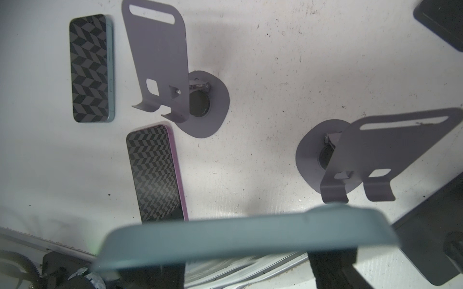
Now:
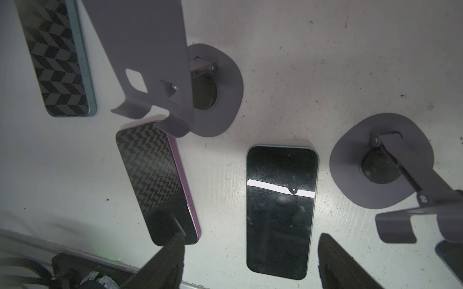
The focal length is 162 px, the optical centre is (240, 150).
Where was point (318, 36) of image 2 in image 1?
[281, 66]
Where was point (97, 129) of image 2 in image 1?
[111, 132]
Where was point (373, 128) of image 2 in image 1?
[325, 130]
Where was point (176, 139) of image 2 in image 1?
[175, 140]
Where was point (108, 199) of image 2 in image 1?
[109, 194]
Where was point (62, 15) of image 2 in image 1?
[102, 50]
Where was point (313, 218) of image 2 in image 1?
[285, 207]
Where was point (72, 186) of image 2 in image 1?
[79, 182]
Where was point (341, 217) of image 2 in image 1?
[308, 205]
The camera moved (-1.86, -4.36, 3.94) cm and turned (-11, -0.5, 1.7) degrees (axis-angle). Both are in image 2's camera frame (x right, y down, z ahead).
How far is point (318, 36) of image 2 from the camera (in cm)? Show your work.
In image 1: (281, 66)
Lens distortion: small, but non-square pixels can throw off triangulation
Estimated depth ≈ 14.4 cm
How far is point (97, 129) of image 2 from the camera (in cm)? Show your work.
In image 1: (111, 132)
Lens distortion: small
Without the rotation = (111, 132) rotated by (11, 0.5, -1.7) degrees = (107, 104)
Disparity in y = 104 - 129 = -25 px
Pixels from centre = 104 - 150 = -46 px
Depth = (focal length × move down - pixels from centre × move ahead) / disparity = (162 × (-4.36) - (-46) × 3.94) / (-25) = (-706.32 - (-181.24)) / (-25) = -525.08 / (-25) = 21.0 cm
